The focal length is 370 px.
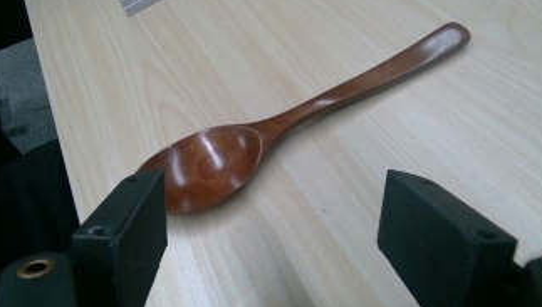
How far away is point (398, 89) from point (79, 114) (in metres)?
0.189

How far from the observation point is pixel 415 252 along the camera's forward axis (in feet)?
0.274

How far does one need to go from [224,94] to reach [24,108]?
4.380ft

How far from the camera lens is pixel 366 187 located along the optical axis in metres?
0.166

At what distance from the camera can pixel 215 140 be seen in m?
0.183

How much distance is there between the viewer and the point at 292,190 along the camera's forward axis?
0.171m

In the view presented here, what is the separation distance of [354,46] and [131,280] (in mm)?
181

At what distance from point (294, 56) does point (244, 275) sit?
12.7cm

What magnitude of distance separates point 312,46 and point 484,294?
0.567ft

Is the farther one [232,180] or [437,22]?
[437,22]

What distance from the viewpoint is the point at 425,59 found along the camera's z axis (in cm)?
19.0

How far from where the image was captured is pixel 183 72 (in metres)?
0.226

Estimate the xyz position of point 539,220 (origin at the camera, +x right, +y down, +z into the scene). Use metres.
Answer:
(0.101, 0.026, 0.147)

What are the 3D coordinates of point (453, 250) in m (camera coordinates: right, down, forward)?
(0.034, 0.018, 0.071)

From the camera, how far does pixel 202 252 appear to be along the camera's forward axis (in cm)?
16.2

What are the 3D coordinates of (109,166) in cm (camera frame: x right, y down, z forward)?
(-9.1, 0.8, 19.8)

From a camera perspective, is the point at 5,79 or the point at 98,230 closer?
the point at 98,230

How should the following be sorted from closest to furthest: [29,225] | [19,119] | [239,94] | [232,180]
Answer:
[232,180], [239,94], [29,225], [19,119]

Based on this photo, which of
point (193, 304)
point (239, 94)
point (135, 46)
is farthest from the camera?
point (135, 46)

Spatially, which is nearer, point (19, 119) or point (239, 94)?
point (239, 94)

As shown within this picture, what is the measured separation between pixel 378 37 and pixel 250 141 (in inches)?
3.81

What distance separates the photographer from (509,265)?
68 mm

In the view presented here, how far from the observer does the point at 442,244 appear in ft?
0.245
